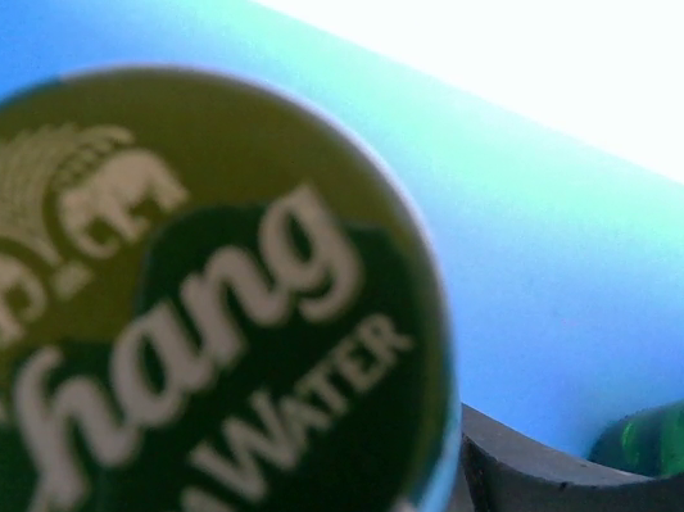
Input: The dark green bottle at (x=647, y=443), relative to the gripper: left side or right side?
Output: right
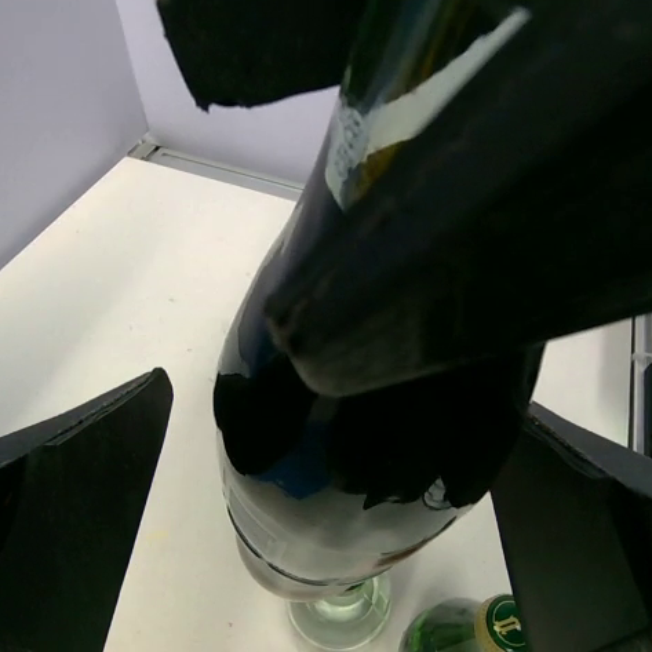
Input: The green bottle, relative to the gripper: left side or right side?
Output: right
